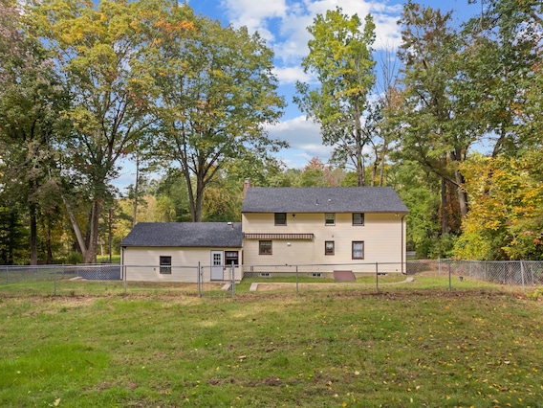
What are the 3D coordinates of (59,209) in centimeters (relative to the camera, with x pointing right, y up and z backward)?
(-1839, -45, -3086)

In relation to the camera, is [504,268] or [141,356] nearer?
[141,356]

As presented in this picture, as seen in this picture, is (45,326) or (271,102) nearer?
(45,326)

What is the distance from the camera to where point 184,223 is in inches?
982

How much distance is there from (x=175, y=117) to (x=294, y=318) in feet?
70.2

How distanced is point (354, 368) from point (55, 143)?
26587mm

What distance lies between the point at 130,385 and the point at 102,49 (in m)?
22.9

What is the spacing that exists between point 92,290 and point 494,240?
19.4 metres

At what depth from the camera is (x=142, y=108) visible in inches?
1017

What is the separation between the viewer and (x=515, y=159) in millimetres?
17207

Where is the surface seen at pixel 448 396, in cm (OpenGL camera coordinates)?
(264, -286, -540)

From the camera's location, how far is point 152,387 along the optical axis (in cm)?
570

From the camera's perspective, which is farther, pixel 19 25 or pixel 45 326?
pixel 19 25

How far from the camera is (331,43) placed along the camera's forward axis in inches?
1239

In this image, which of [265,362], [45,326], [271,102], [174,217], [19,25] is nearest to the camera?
[265,362]

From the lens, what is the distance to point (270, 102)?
30.6 m

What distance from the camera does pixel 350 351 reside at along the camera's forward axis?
24.5 ft

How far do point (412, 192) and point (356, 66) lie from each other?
1265 centimetres

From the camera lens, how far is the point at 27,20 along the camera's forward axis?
23.2 m

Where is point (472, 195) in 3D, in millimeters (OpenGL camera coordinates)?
(11069, 449, -19933)

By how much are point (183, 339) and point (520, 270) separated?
14198 millimetres

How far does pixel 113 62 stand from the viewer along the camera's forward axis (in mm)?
24016

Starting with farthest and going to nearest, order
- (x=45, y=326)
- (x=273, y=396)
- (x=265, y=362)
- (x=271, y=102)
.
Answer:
1. (x=271, y=102)
2. (x=45, y=326)
3. (x=265, y=362)
4. (x=273, y=396)
